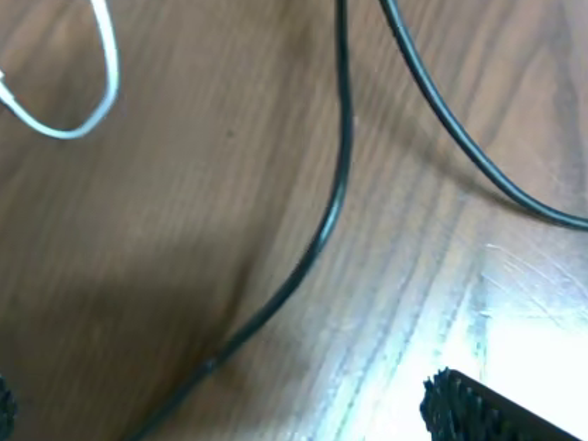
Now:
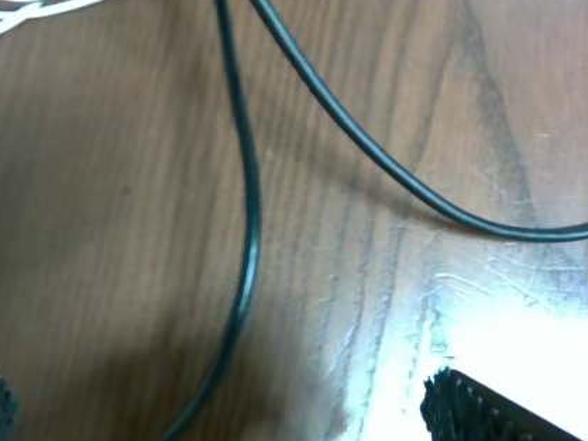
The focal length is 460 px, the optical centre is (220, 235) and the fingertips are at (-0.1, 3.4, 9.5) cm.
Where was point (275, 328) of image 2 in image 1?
[339, 267]
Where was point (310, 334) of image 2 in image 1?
[368, 277]
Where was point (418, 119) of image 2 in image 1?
[495, 107]
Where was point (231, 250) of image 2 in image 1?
[314, 197]
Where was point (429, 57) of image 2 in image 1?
[516, 53]
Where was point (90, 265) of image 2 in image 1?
[193, 190]
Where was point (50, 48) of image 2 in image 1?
[180, 1]
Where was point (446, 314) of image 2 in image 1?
[489, 280]
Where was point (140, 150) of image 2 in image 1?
[246, 101]
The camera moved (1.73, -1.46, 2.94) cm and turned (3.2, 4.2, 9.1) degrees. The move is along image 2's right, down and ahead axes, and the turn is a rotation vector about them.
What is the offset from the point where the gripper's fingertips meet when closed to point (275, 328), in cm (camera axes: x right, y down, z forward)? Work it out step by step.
Match in image 1: (339, 267)
Lens distortion: small
With the camera's turn undone = (339, 267) rotated by (-3.2, -4.2, -9.1) degrees = (310, 276)
Disparity in y = 276 - 328 = -52 px
Pixels from centre = 276 - 235 = 41 px
Depth = (focal length * move down - pixels from centre * move ahead) / disparity = (460 * (-1.46) - 41 * 2.94) / (-52) = (-671.6 - 120.54) / (-52) = -792.14 / (-52) = 15.2 cm
Right of the camera = (x - centre x) * depth / focal length = (275 - 220) * 15.2 / 460 = 1.8 cm
Down from the camera = (y - centre y) * depth / focal length = (328 - 235) * 15.2 / 460 = 3.1 cm
Offset = (right, down, depth) - fingertips = (1.8, 3.1, 15.2) - (-0.1, 3.4, 9.5) = (1.9, -0.3, 5.7) cm
Between the fingers? no
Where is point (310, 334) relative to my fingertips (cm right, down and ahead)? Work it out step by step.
Match in image 1: (368, 277)
Lens distortion: small
With the camera's turn undone = (368, 277) rotated by (-3.2, -4.2, -9.1) degrees = (339, 281)
Disparity in y = 281 - 334 = -53 px
Pixels from centre = 281 - 235 = 46 px
Depth = (focal length * move down - pixels from centre * move ahead) / disparity = (460 * (-1.46) - 46 * 2.94) / (-53) = (-671.6 - 135.24) / (-53) = -806.84 / (-53) = 15.2 cm
Right of the camera = (x - centre x) * depth / focal length = (310 - 220) * 15.2 / 460 = 3.0 cm
Down from the camera = (y - centre y) * depth / focal length = (334 - 235) * 15.2 / 460 = 3.3 cm
Offset = (right, down, depth) - fingertips = (3.0, 3.3, 15.2) - (-0.1, 3.4, 9.5) = (3.1, -0.1, 5.7) cm
Between the fingers? no
